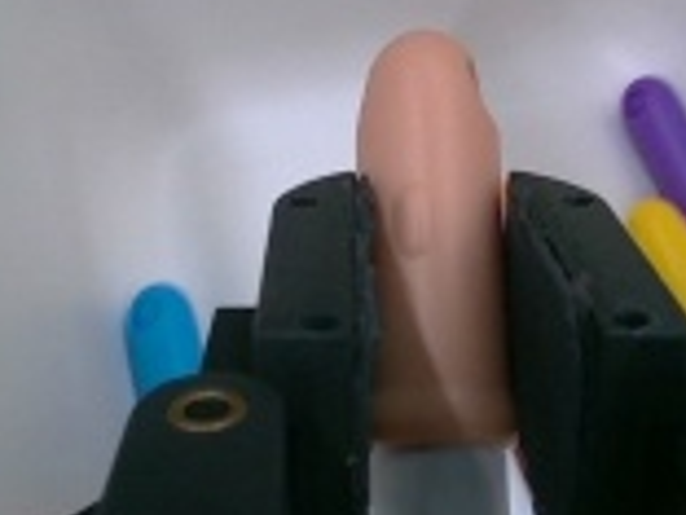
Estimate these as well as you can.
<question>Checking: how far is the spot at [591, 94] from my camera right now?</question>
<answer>25.2cm or so.</answer>
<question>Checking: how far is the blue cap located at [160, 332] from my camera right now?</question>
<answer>22.0cm or so.</answer>
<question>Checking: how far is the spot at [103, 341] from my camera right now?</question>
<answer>20.6cm or so.</answer>
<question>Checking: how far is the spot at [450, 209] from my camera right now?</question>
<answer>10.0cm or so.</answer>
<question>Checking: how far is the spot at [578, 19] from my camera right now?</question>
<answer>23.4cm or so.</answer>
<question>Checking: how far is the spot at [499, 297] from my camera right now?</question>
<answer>9.7cm or so.</answer>
